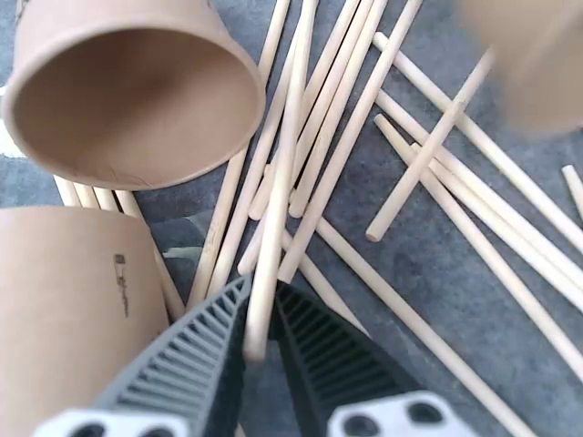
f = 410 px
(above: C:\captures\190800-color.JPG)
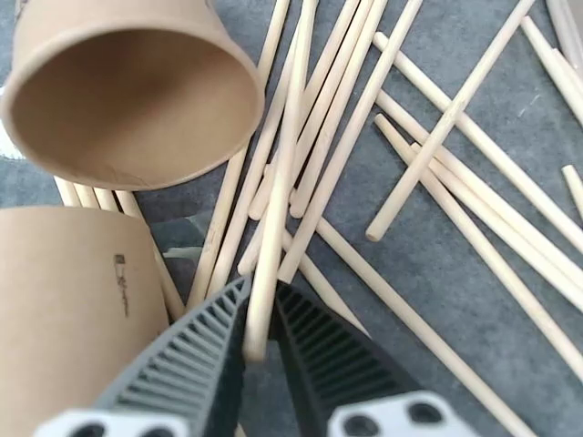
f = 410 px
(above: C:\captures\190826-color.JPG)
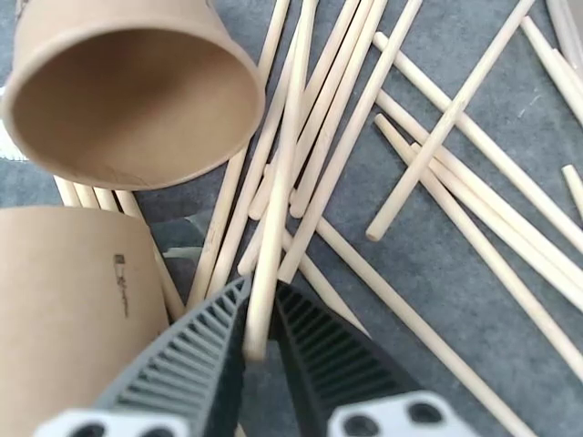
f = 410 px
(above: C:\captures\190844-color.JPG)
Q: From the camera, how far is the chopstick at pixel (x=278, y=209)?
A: 112 mm
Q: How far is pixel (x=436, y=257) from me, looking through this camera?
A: 159 mm
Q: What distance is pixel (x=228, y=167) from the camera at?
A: 160 mm
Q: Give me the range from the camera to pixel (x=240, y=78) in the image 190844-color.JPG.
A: 140 mm
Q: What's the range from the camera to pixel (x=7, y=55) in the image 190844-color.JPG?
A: 178 mm
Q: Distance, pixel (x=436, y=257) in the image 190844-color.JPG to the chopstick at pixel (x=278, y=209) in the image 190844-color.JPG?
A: 78 mm
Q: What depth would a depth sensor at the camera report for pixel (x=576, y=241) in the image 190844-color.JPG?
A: 154 mm
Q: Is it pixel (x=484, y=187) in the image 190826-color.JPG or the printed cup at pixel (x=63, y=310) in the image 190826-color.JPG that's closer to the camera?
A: the printed cup at pixel (x=63, y=310) in the image 190826-color.JPG
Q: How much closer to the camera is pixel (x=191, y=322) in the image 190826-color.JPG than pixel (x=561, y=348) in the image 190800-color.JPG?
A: 46 mm
